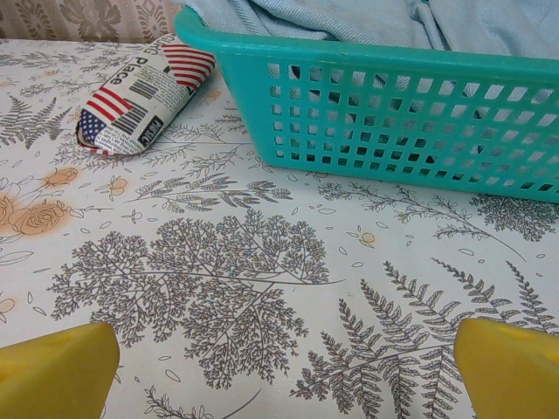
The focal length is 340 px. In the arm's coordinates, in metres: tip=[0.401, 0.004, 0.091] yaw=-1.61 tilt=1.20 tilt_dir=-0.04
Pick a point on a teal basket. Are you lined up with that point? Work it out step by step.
Teal basket: at (458, 121)
Where the gripper would land if lowered straight down: (285, 409)
Offset right in the picture ~ 0.090 m
Offset up in the picture ~ 0.112 m
Picture right, in the arm's axes = (cos(yaw), sin(yaw)) = (cos(-1.61), sin(-1.61)) = (-0.039, -0.999)
Picture up, in the arm's axes = (-sin(yaw), cos(yaw)) = (0.999, -0.039)
Move = offset right * picture right + offset up * picture up = 0.090 * (-0.039, -0.999) + 0.112 * (0.999, -0.039) = (0.108, -0.094) m
Goal = tip + move = (0.401, 0.004) + (0.108, -0.094) = (0.509, -0.090) m
Distance to move = sqrt(0.108**2 + (-0.094)**2) = 0.143 m
Lined up (within 0.02 m)? 0.143 >= 0.02, so no
